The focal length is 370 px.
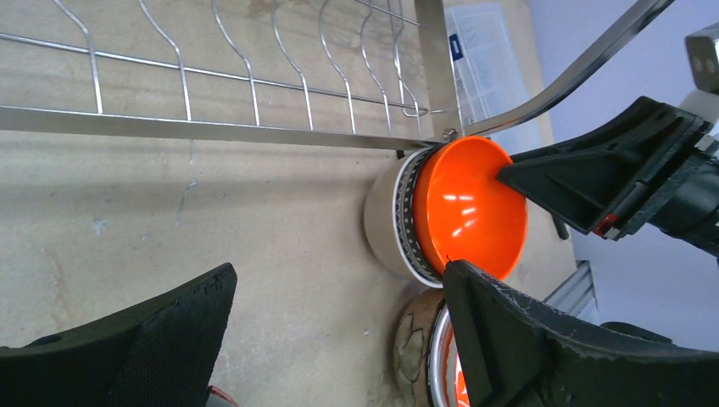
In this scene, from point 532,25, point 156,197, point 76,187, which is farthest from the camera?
point 532,25

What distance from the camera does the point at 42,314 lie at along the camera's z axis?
0.175m

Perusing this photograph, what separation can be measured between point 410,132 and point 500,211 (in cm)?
13.1

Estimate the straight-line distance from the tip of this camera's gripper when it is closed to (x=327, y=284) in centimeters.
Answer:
14.9

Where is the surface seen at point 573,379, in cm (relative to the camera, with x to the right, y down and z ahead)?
(3.9, 3.2, 6.8)

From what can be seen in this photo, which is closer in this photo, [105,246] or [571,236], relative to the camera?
[105,246]

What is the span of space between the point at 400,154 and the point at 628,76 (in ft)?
1.605

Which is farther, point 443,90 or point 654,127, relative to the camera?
point 443,90

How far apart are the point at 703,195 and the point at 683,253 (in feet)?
1.505

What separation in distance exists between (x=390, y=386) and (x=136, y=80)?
30.4cm

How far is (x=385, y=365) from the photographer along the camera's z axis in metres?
0.323

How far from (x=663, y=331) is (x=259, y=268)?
2.400 feet

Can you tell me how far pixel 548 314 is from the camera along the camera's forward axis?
9.2 centimetres

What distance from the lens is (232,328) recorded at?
9.29 inches

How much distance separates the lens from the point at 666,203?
25.3 centimetres

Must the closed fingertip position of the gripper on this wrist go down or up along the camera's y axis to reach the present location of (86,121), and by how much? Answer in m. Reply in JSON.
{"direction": "up", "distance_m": 0.059}

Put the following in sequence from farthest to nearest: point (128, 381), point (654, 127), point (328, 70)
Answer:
1. point (328, 70)
2. point (654, 127)
3. point (128, 381)

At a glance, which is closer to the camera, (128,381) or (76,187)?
(128,381)

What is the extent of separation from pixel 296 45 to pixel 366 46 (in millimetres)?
85

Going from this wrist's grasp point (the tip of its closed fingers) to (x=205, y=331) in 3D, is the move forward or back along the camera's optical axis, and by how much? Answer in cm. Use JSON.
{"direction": "back", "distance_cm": 2.7}

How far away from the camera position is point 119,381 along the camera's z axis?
0.263ft

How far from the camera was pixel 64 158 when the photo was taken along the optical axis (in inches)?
7.38

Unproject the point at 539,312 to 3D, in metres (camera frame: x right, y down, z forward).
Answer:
(0.045, 0.027, 0.093)

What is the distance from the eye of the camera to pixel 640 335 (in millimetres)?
400

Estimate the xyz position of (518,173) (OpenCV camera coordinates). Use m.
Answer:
(0.121, -0.026, 0.286)

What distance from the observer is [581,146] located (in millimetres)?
286

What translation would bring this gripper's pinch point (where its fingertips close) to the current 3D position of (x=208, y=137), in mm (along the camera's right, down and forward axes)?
(-73, -61, 39)
